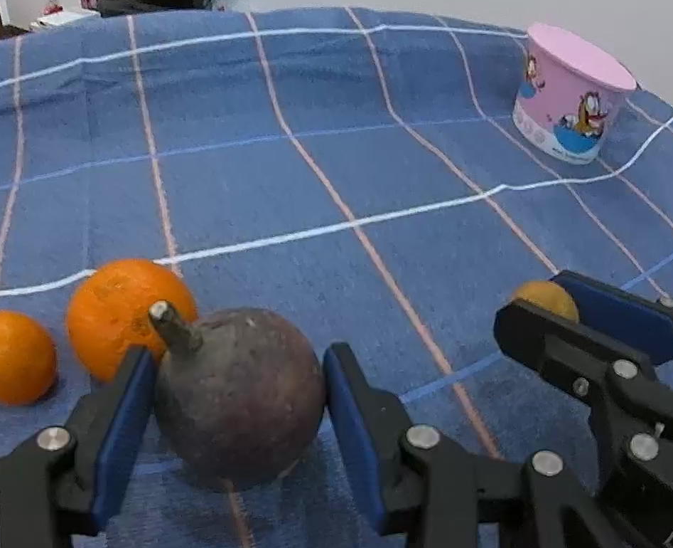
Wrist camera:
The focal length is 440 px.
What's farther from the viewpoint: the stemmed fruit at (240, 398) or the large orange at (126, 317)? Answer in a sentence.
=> In terms of distance to the camera, between the stemmed fruit at (240, 398) and the large orange at (126, 317) the larger belongs to the large orange.
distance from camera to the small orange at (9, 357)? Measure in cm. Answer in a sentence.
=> In camera coordinates, the small orange at (9, 357) has a depth of 11.1 centimetres.
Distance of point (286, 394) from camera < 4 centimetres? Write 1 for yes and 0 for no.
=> 0
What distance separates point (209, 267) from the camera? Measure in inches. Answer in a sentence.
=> The camera is separated from point (209, 267) by 7.3 inches.
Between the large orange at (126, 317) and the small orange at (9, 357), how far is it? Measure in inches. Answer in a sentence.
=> The real-world distance between the small orange at (9, 357) and the large orange at (126, 317) is approximately 1.8 inches.
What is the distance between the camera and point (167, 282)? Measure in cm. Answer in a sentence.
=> The estimated depth of point (167, 282) from the camera is 14.0 centimetres.
